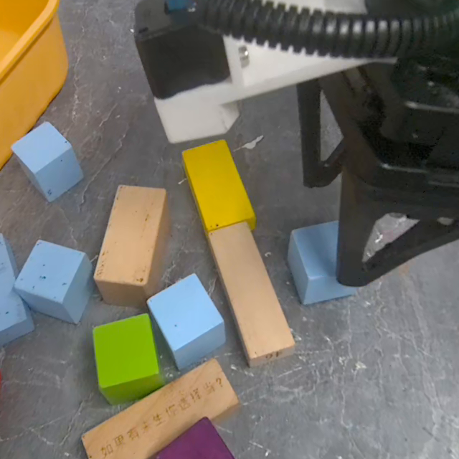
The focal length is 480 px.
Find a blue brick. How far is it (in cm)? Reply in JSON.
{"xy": [2, 320], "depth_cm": 26.5}
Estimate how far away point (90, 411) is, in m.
0.25
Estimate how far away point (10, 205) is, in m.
0.32
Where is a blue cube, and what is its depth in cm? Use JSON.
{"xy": [45, 153], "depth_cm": 30.2}
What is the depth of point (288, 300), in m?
0.27
